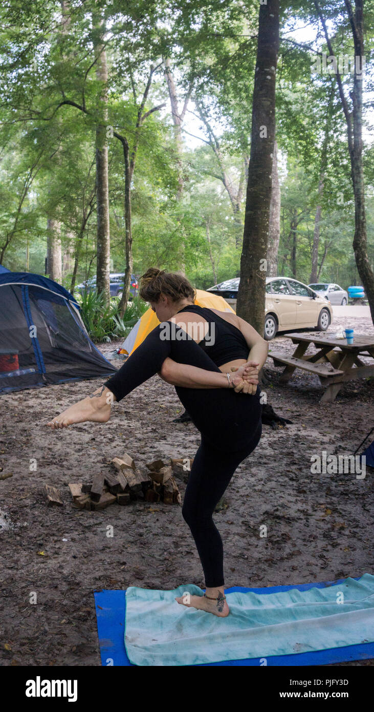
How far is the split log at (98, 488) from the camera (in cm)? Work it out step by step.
Edge pixels: (100, 474), (94, 501)
Real span ~ 22.6 cm
Span in the image = sqrt((100 - 94)**2 + (501 - 474)**2) = 28 px
Focal length ~ 530 px
Depth = focal length * real span / span in the image = 530 * 22.6 / 28 = 427.8 cm
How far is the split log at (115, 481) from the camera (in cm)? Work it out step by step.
Edge pixels: (105, 482), (126, 482)
Real span ~ 17.4 cm
Span in the image = 126 - 105 = 21 px
Depth = focal length * real span / span in the image = 530 * 17.4 / 21 = 439.1 cm
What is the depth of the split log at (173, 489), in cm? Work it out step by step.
Edge pixels: (171, 477), (171, 504)
Real span ~ 21.5 cm
Span in the image = 504 - 477 = 27 px
Depth = focal length * real span / span in the image = 530 * 21.5 / 27 = 422.0 cm
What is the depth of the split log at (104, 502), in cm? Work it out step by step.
Edge pixels: (91, 510), (112, 494)
Real span ~ 20.4 cm
Span in the image = sqrt((112 - 91)**2 + (510 - 494)**2) = 26 px
Depth = focal length * real span / span in the image = 530 * 20.4 / 26 = 415.8 cm
